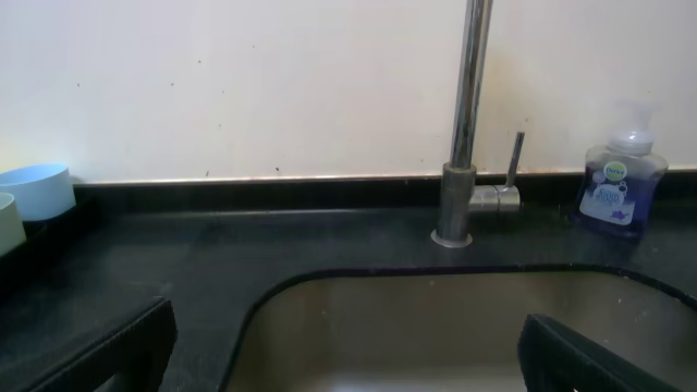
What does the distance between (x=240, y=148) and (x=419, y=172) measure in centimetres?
24.7

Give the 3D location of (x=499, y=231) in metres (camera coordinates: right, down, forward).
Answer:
(0.188, 0.039, 0.438)

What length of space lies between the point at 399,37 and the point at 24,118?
0.49 metres

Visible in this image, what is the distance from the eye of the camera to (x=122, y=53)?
42.7cm

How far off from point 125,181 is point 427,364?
450 millimetres

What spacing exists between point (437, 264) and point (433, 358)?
0.09m

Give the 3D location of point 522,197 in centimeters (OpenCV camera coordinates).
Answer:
(24.7, -0.3, 50.0)

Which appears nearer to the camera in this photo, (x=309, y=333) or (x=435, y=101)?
(x=309, y=333)

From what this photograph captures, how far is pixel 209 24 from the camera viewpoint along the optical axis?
1.368ft

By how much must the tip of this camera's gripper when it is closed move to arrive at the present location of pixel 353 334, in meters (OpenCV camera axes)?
(0.006, 0.095, 0.244)

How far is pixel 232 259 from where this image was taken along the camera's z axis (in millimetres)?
398

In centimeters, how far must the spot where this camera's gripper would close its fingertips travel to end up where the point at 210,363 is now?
22.2

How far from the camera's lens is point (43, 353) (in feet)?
0.93

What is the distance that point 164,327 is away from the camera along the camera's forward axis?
0.311 feet

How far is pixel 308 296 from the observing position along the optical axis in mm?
357

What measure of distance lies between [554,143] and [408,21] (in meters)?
0.26

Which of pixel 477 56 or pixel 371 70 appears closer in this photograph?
pixel 477 56

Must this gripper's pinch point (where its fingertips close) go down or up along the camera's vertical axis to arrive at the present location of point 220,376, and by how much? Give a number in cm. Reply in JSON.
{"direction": "down", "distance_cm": 9.5}

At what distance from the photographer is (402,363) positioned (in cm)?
32.6

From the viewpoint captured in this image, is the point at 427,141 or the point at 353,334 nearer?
the point at 353,334

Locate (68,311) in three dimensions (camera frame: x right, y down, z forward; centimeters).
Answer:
(-25.7, 10.4, 32.6)

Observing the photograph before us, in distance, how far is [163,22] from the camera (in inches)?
16.33

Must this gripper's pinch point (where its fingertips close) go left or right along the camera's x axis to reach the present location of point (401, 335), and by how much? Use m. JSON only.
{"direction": "right", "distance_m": 0.052}

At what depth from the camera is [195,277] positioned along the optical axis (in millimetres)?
372

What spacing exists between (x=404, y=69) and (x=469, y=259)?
24.2 cm
